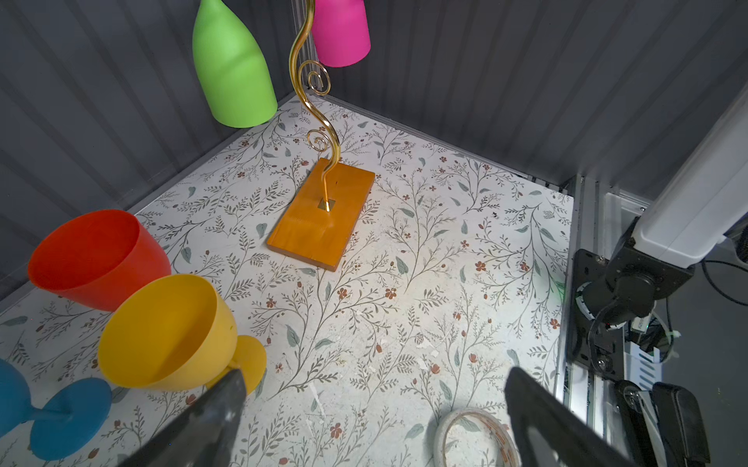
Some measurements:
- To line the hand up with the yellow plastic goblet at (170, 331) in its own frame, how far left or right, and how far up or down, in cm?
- The gripper should go 19.8 cm left and 10.7 cm down.
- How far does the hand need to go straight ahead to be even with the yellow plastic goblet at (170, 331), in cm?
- 13.0 cm.
